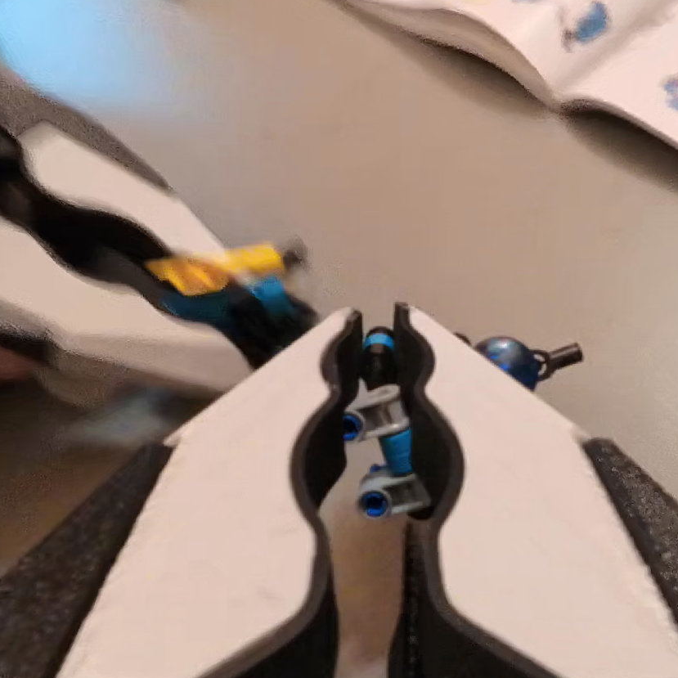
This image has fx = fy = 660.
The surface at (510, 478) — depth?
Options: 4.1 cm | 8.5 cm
8.5 cm
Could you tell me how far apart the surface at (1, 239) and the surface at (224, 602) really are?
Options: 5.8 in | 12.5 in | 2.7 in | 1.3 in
5.8 in
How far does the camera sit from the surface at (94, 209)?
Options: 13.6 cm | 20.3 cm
20.3 cm
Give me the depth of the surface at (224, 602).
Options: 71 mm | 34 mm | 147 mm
71 mm
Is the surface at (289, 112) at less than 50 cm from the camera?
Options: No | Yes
Yes
